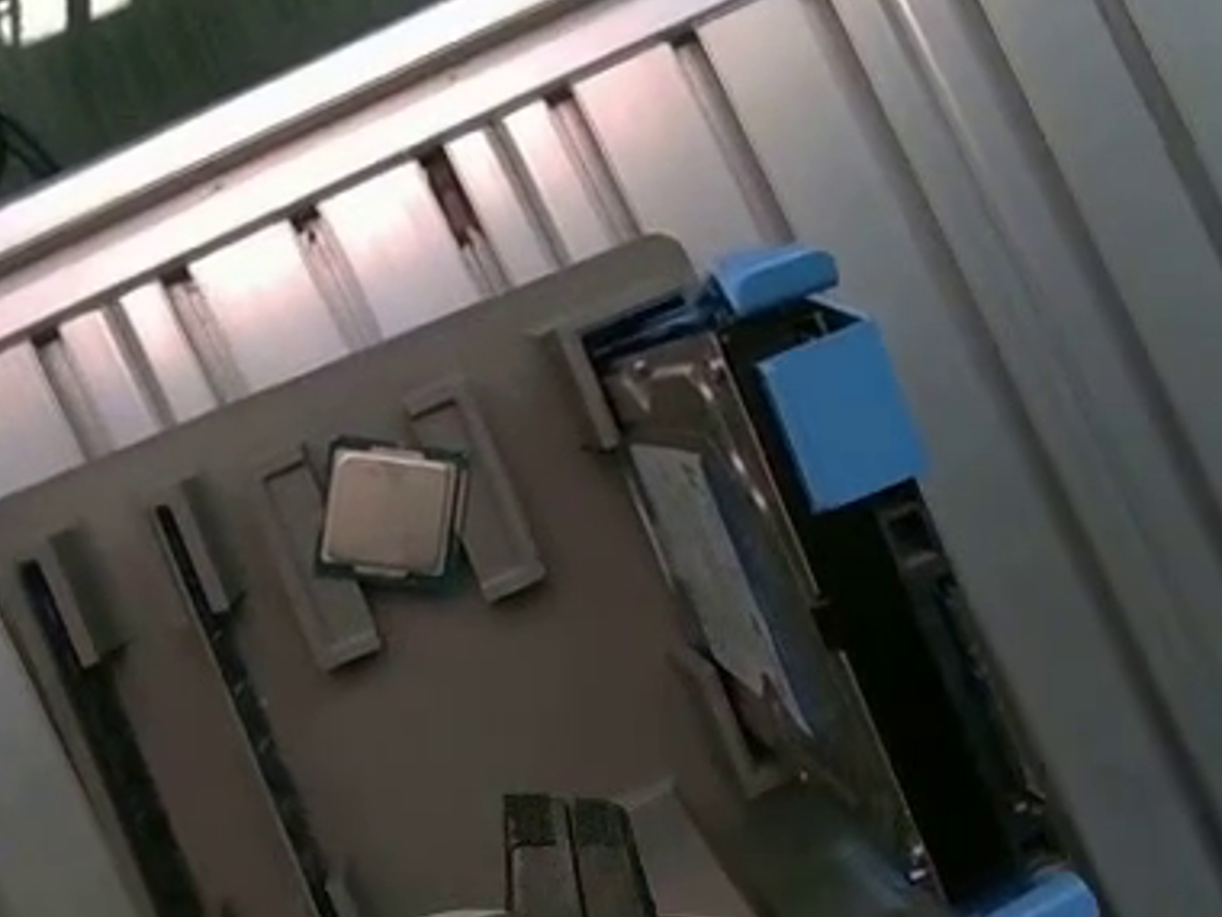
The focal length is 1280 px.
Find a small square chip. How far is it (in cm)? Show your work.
Location: (397, 497)
Opposite edges: (326, 503), (456, 522)
Apparent span = √((456 − 326)² + (522 − 503)²) = 131 px
Actual span ≈ 3.5 cm
Distance from the camera = focal length × actual span / apparent span = 1280 × 3.5 / 131 = 34.2 cm
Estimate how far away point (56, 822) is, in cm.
35.2
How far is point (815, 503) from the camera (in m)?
0.201
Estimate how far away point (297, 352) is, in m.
0.358
